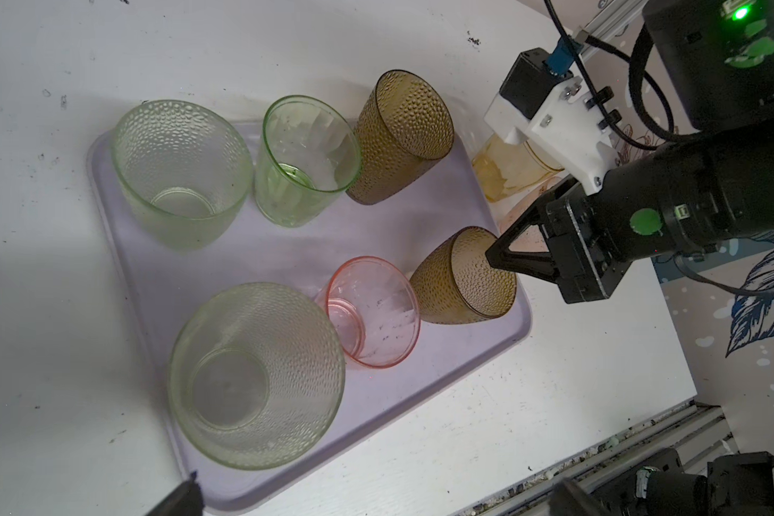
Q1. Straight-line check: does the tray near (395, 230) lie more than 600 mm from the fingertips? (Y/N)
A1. N

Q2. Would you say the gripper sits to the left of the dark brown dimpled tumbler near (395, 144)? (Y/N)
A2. Y

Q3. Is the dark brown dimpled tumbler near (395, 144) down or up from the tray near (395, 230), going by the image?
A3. up

